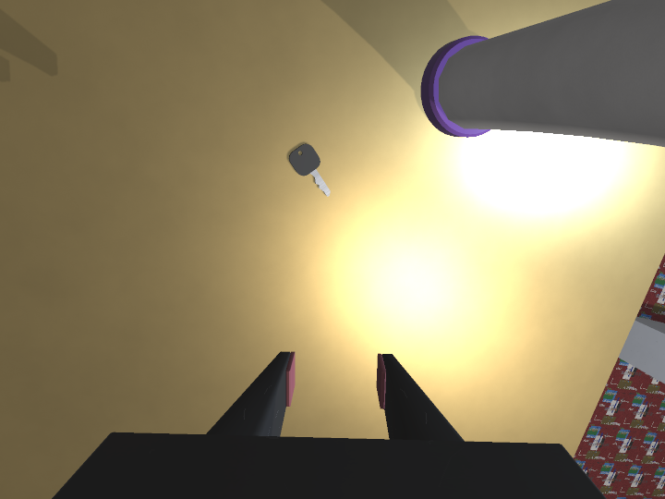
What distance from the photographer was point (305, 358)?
1.516 feet

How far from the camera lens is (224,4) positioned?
1.174 ft

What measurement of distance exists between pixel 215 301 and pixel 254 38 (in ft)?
0.777

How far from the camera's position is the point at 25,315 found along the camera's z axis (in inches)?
14.97

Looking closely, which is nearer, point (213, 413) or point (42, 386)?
point (42, 386)

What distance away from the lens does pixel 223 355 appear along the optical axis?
1.435 feet

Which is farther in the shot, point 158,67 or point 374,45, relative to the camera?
point 374,45

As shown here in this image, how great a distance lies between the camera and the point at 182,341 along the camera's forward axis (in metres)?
0.423

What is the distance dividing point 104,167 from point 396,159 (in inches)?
10.26

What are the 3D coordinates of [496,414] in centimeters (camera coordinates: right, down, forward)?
(20.6, 20.7, 55.4)

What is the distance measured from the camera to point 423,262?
46.9cm

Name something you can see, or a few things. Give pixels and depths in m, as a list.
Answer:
- key (308,164): 0.406 m

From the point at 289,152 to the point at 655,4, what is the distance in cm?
27.8

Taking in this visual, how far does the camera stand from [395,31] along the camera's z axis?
0.399 m

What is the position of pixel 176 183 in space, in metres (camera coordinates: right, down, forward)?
(-0.135, -0.057, 0.384)

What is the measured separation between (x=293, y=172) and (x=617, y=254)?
16.18 inches

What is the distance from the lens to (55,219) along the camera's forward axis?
1.204 feet

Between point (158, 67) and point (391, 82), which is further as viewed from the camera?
point (391, 82)
